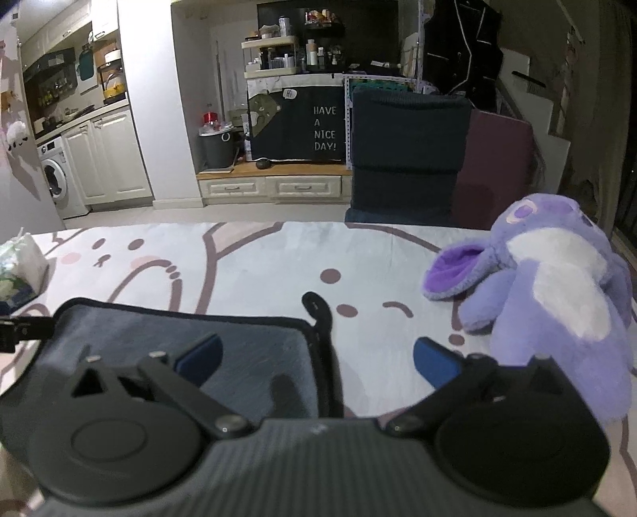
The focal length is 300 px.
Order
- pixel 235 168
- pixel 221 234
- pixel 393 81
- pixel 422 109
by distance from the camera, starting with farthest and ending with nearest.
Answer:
pixel 235 168
pixel 393 81
pixel 422 109
pixel 221 234

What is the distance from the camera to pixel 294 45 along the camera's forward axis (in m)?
1.400

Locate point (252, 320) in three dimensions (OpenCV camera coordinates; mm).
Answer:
(-54, 41, 234)

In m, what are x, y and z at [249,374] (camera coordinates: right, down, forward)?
(-0.049, 0.074, 0.194)

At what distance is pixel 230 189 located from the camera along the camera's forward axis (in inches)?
76.21

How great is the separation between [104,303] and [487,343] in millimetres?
367

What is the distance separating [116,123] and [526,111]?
2818mm

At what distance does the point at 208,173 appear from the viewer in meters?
1.898

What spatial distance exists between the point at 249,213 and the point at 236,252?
65.63 inches

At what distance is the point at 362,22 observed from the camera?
1455 mm

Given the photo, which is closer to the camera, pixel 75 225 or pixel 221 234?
pixel 221 234

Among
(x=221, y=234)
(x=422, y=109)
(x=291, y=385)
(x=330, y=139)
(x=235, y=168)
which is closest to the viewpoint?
(x=291, y=385)

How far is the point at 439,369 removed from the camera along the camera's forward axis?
0.355ft

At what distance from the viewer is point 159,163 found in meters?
1.828

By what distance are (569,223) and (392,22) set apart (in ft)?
6.774

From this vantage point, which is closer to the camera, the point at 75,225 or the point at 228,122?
the point at 228,122

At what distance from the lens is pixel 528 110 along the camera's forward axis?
1303 millimetres

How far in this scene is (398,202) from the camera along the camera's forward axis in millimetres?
978

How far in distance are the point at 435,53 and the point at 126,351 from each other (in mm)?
1766

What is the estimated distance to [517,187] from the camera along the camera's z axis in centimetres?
144.1

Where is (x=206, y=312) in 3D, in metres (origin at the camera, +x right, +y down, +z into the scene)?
(-0.101, 0.039, 0.252)

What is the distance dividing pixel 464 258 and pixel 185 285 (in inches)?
10.94

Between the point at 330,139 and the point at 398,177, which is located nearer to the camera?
the point at 398,177
